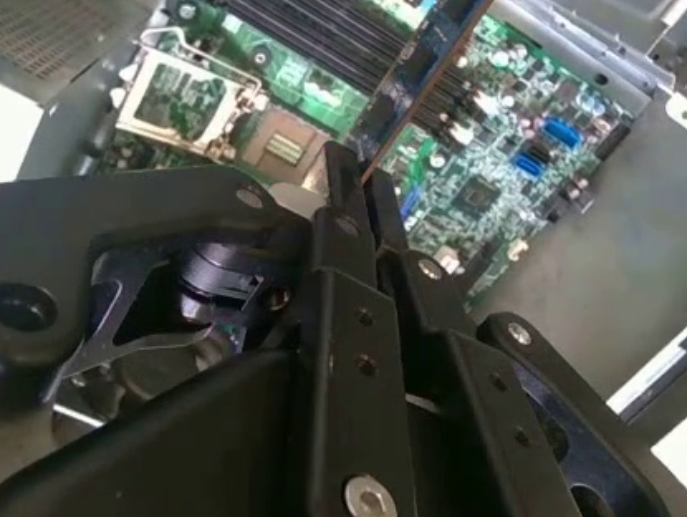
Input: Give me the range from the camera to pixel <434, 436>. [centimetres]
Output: 8.8
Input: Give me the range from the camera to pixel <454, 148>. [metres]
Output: 0.350
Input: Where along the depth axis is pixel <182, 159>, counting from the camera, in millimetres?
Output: 366
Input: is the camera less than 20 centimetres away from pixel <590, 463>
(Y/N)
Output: Y
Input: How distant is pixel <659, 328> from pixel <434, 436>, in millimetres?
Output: 240
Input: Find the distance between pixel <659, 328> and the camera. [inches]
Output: 11.5
